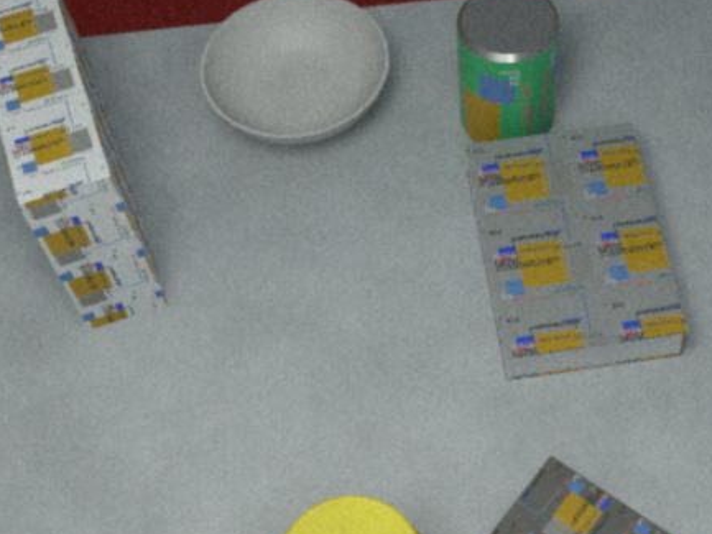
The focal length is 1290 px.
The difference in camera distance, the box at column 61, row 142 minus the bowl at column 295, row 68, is -22.1 cm.
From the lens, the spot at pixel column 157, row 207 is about 99.8 cm away.
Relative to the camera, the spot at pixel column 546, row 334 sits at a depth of 86.9 cm.
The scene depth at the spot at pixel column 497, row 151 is 95.5 cm.
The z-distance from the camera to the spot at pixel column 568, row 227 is 91.4 cm.
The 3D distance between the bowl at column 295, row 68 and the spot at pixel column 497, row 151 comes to 19.8 cm.
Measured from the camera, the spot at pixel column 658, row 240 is 90.0 cm away.
